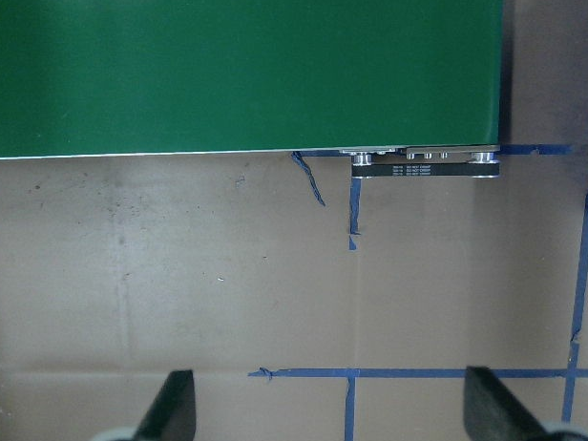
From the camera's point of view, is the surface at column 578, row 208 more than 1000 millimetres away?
no
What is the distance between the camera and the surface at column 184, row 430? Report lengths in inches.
5.3 inches, roughly.
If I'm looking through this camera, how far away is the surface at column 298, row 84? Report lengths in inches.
I'd say 14.6 inches.
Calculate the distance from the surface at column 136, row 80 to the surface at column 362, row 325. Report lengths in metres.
Estimated: 0.327 metres.
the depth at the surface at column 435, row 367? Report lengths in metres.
The camera is 0.482 metres from the surface at column 435, row 367.
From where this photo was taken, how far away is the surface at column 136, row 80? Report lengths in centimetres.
37.5 centimetres from the camera.
